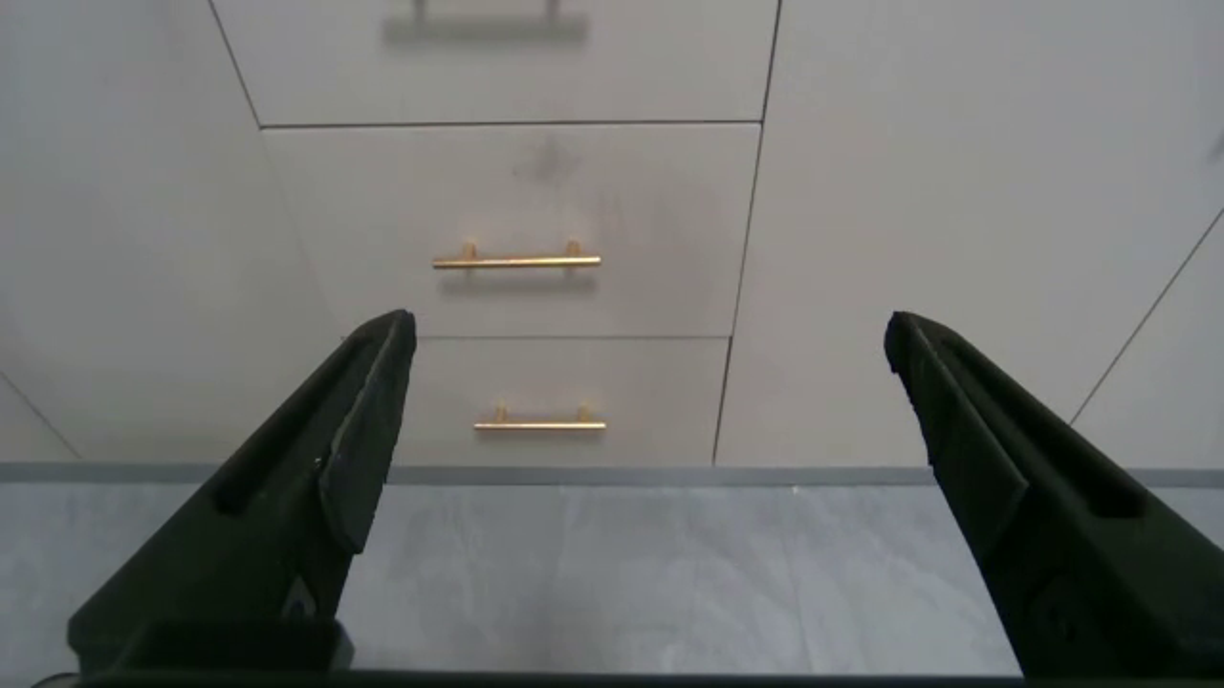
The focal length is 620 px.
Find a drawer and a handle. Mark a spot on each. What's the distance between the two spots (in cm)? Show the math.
Drawer: at (635, 190), depth ≈ 54.1 cm
Handle: at (511, 260), depth ≈ 57.8 cm
Offset across the image ≈ 12.7 cm
Depth offset = 57.8 − 54.1 = 3.7 cm
Total distance = √(offset across the image² + depth offset²) = √(12.7² + 3.7²) = 13.2 cm
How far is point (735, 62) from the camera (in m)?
0.467
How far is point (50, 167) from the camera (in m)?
0.532
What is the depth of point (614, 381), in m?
0.712
